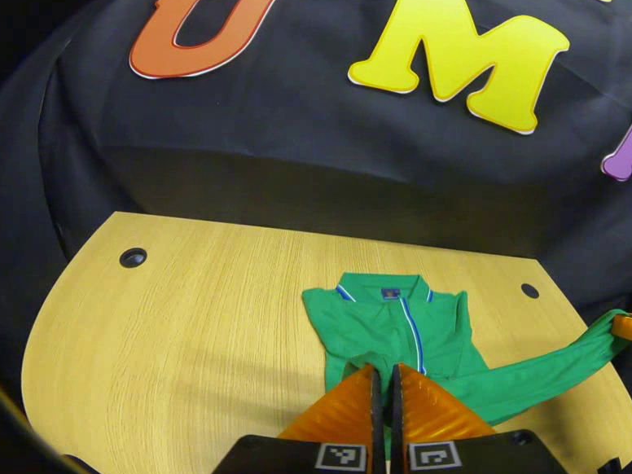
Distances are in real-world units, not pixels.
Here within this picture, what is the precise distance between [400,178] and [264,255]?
0.941ft

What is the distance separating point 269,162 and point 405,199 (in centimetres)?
25.0

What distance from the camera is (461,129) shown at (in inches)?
13.71

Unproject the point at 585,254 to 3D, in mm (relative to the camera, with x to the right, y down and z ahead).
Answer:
(622, 28, 364)

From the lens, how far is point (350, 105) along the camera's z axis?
0.358 meters

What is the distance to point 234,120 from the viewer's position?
0.381 meters

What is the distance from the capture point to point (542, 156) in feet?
1.101

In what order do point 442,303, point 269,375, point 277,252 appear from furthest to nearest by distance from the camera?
point 277,252 → point 442,303 → point 269,375

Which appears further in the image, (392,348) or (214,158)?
(214,158)

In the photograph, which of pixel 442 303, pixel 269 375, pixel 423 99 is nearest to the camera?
pixel 269 375

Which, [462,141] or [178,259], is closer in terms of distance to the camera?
[462,141]

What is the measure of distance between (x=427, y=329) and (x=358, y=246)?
237 millimetres

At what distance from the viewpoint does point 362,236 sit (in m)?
0.518

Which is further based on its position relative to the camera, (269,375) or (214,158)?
(214,158)

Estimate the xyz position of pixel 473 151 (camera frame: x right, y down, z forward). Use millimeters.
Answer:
(256, -178, 366)

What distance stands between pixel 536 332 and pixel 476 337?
0.154m

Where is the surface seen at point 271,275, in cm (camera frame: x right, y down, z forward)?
(-7.8, 7.3, 44.0)

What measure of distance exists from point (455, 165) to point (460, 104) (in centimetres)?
12.6

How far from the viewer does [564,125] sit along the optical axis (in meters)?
0.281

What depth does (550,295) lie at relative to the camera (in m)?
0.414

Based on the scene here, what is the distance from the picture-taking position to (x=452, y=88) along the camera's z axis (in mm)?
310

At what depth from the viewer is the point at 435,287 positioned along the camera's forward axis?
43.6cm

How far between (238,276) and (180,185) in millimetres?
232
